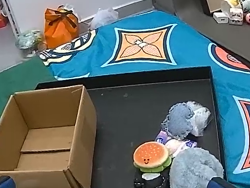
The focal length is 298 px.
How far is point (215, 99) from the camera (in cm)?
55.3
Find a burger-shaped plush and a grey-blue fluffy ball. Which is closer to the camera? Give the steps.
Burger-shaped plush: at (151, 156), depth ≈ 46.0 cm
Grey-blue fluffy ball: at (193, 175), depth ≈ 38.4 cm
Comparison: 38.4 < 46.0
Closer to the camera: grey-blue fluffy ball
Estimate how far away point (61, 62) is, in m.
0.808
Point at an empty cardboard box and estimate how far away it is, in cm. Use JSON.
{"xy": [42, 147], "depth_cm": 57.0}
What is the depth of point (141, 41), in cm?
79.6
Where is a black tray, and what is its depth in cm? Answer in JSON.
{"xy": [141, 99], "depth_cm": 62.9}
